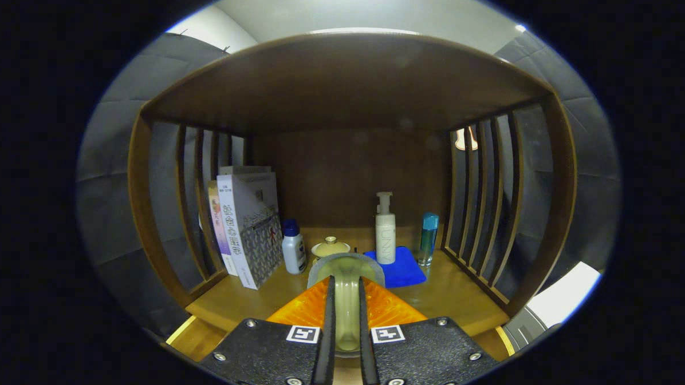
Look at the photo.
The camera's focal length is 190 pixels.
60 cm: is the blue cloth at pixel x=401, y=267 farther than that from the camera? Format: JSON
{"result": false}
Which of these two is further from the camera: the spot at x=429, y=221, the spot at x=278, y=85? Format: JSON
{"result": "spot at x=429, y=221"}
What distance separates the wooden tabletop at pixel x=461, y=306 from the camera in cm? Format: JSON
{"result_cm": 21}
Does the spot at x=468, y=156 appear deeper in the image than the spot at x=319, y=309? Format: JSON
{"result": true}
